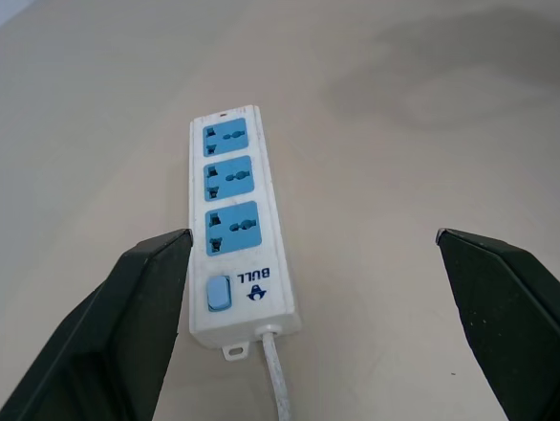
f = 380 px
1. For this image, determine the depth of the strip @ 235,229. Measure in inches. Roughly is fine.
9 inches
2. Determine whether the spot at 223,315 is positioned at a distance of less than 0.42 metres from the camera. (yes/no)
yes
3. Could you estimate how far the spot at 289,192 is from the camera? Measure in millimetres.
280 millimetres
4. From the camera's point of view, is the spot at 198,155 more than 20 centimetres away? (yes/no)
yes
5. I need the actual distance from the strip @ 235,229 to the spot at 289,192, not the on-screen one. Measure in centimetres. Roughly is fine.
7 centimetres
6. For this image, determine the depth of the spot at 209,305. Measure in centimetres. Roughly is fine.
19 centimetres
